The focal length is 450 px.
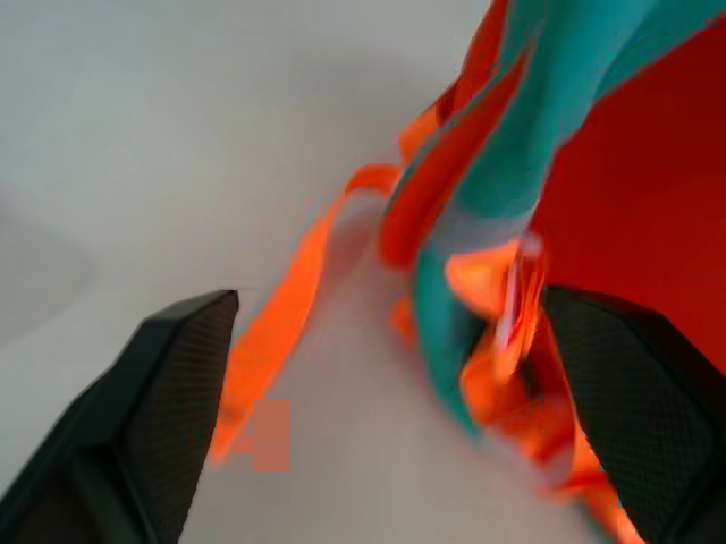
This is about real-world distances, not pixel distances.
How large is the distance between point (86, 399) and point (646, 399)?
3.21 inches

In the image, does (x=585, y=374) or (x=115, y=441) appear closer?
(x=115, y=441)

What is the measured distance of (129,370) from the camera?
0.06 m

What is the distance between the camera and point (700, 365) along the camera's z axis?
6.4 centimetres

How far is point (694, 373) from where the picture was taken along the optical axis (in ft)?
0.21

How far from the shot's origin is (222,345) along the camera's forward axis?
0.307ft

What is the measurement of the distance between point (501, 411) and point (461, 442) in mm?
20

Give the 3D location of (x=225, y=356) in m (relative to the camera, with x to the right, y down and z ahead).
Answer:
(-0.028, 0.018, 0.096)

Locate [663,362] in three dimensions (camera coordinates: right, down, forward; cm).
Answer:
(4.5, 1.3, 6.5)

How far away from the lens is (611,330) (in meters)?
0.08

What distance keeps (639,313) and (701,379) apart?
0.050 feet

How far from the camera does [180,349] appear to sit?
7.1 cm

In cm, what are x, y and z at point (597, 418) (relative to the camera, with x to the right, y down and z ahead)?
(4.4, 2.7, 8.1)

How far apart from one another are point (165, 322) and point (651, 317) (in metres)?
0.08

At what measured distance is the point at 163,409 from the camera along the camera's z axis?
6.5 centimetres

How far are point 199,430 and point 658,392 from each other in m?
0.07

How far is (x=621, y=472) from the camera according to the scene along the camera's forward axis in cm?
7.4

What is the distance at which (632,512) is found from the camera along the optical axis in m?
0.07
